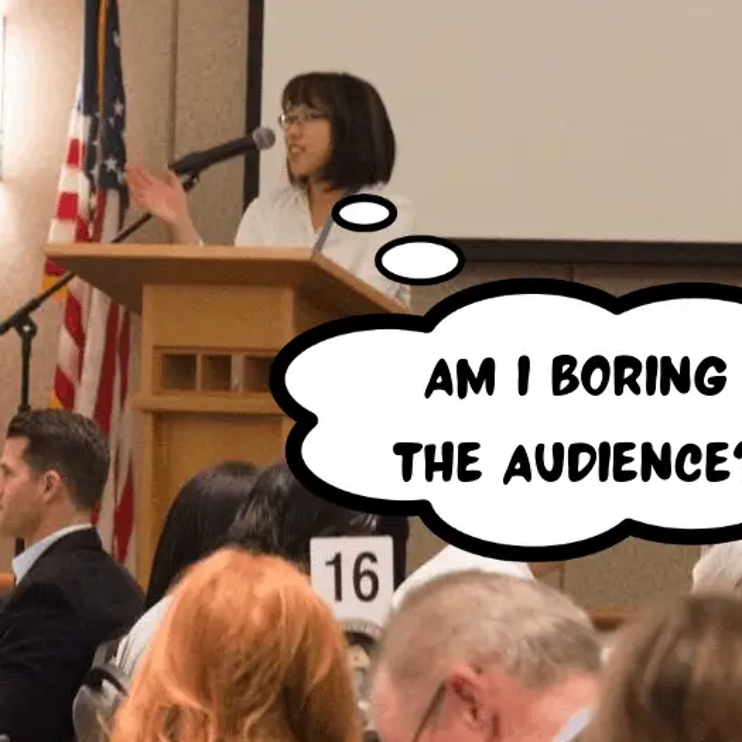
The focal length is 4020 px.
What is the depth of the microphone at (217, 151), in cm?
1118.0
